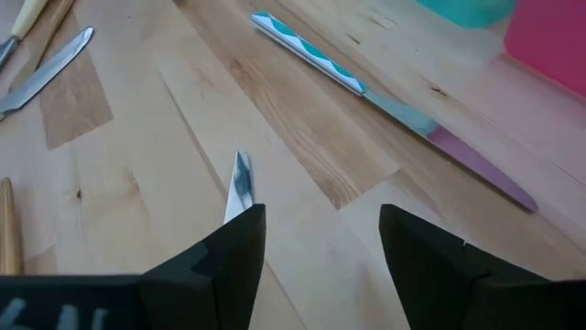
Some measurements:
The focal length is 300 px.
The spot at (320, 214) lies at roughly 0.155 m from the camera.
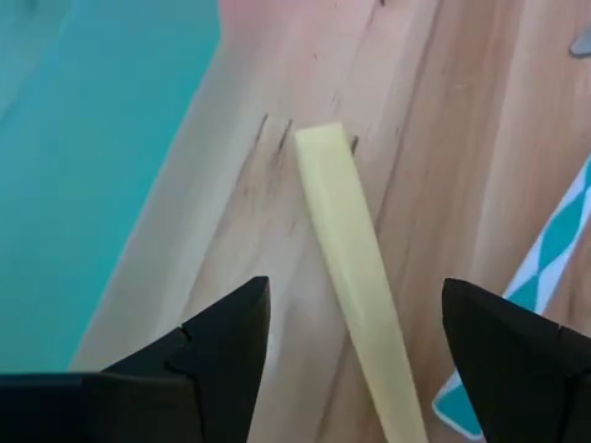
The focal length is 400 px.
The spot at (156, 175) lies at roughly 0.147 m from the camera.
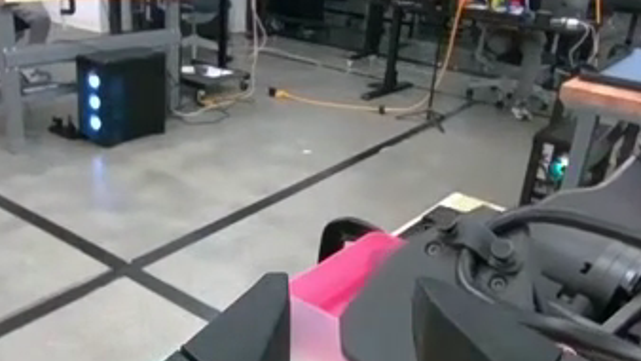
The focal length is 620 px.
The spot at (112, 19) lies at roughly 3.641 m from the camera.
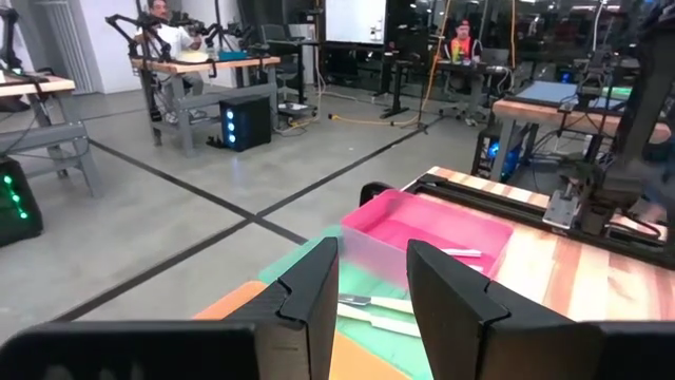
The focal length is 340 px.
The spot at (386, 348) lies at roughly 0.438 m from the camera.
